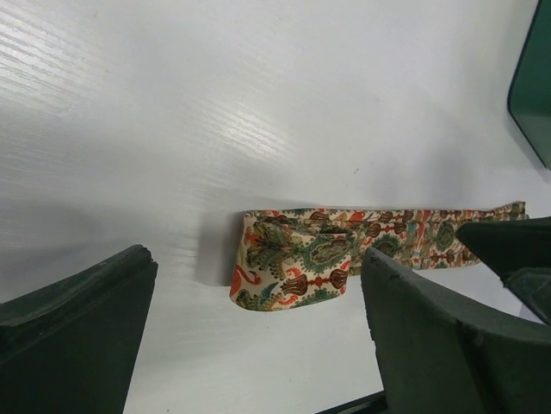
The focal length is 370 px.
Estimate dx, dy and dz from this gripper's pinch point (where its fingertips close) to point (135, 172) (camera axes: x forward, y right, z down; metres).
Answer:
(0.008, -0.052, -0.033)

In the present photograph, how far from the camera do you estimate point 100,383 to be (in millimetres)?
102

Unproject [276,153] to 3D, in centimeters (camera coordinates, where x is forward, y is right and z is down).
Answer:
(20.9, 0.1, -3.0)

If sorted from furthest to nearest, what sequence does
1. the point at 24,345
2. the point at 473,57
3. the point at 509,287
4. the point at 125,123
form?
the point at 473,57, the point at 509,287, the point at 125,123, the point at 24,345

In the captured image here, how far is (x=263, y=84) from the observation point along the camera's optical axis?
0.193m

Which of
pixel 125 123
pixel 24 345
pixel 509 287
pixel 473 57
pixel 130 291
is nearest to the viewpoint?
pixel 24 345

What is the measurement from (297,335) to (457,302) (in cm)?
18.6

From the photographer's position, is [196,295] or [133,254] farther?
[196,295]

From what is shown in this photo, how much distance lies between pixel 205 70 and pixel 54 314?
4.89 inches

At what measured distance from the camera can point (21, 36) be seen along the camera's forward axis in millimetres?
121

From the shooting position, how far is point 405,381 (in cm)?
9.9

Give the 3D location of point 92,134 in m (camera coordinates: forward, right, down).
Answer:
(0.143, -0.071, -0.028)

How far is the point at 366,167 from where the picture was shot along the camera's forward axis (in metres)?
0.270

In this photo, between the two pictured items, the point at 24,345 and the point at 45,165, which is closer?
the point at 24,345

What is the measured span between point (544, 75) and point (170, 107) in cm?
41.6

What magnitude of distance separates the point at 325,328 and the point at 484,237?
0.129 m

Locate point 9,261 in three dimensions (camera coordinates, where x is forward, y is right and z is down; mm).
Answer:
(133, -97, 20)

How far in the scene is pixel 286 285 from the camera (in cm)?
18.5

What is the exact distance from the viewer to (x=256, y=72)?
188 mm

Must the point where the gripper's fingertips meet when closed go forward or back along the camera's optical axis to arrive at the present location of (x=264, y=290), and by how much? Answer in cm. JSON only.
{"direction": "forward", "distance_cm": 3.3}

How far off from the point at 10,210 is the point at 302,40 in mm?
161

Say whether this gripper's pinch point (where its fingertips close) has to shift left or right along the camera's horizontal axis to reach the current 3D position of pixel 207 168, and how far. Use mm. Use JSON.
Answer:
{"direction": "left", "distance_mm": 25}

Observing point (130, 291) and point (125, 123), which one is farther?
point (125, 123)

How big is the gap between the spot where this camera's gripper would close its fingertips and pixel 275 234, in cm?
3.3

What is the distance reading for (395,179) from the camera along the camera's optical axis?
11.85 inches

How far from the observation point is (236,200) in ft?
0.648

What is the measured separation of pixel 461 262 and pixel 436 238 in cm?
9.5
